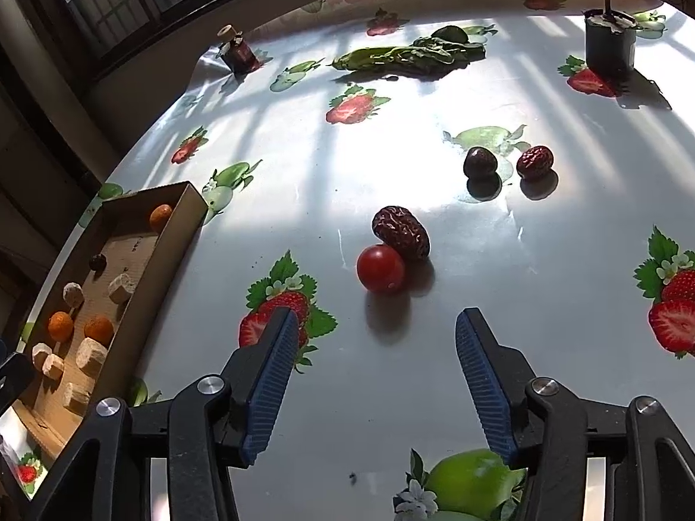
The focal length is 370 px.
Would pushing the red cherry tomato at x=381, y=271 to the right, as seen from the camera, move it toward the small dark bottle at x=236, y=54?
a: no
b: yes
a
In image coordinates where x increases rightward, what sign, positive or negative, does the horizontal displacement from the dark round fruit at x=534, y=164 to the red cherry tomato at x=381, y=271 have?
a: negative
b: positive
a
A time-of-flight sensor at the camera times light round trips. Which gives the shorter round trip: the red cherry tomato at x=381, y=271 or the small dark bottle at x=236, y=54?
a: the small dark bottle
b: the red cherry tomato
b
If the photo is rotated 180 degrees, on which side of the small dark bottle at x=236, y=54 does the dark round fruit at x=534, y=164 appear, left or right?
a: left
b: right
a
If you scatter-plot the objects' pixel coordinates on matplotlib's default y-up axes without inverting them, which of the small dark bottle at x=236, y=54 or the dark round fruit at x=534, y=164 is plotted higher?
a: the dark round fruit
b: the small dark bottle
a
